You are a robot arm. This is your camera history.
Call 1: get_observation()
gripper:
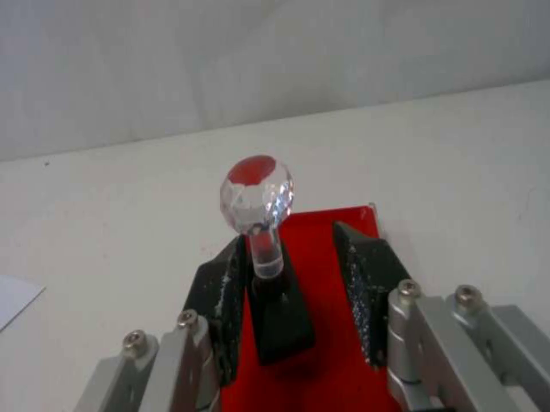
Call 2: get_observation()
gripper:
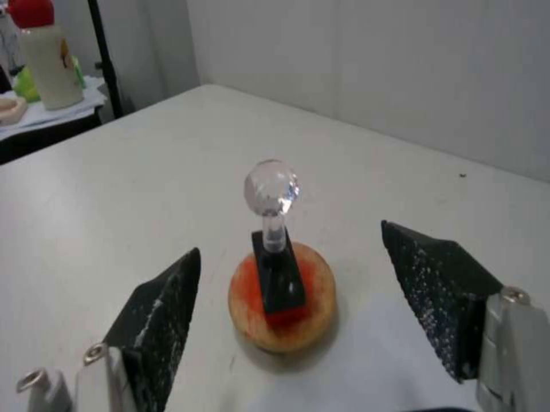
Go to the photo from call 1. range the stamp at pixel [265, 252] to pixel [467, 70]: 31.3 centimeters
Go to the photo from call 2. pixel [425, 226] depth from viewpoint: 24.1 centimeters
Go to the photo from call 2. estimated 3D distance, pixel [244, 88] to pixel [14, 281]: 38.8 centimeters
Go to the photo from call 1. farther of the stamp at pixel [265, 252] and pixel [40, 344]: Pixel [40, 344]
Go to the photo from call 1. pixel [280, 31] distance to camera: 31.6 centimeters
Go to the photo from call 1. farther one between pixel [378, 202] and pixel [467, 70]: Pixel [467, 70]
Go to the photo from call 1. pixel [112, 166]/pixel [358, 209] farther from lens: Pixel [112, 166]
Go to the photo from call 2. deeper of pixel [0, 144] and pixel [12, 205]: Pixel [0, 144]
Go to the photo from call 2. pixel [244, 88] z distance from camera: 50.8 centimeters
